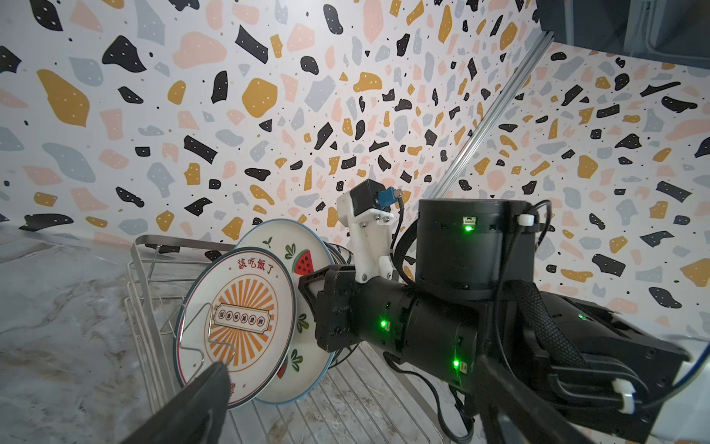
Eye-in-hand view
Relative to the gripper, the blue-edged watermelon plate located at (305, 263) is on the left.
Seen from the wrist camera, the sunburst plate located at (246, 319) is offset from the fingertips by 5 in left.
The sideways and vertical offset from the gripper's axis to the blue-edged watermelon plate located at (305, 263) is 2 in left and 3 in down.
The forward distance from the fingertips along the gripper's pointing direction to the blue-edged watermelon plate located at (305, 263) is 8 in.
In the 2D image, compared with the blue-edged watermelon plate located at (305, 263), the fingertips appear lower.
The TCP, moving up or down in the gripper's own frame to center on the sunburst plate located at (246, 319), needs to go 6 in down.
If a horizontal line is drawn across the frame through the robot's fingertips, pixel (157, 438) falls below it.
